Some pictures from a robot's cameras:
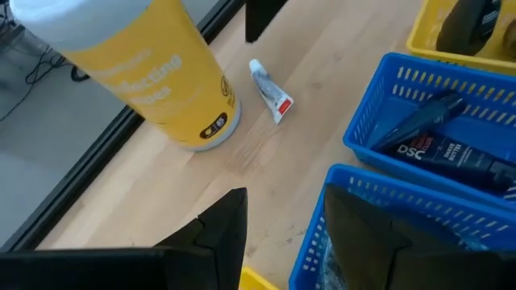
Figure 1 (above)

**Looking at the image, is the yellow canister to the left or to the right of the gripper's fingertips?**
left

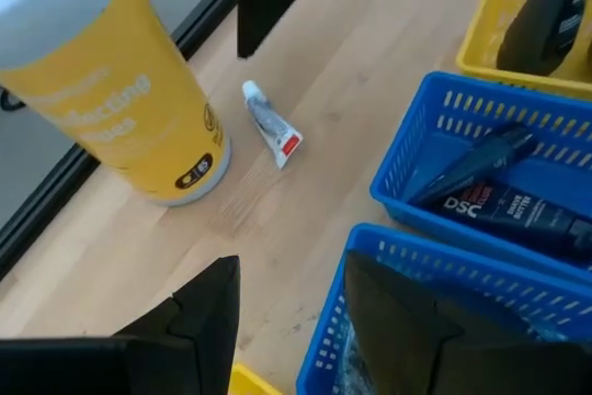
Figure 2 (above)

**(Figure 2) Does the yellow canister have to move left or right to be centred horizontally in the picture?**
right

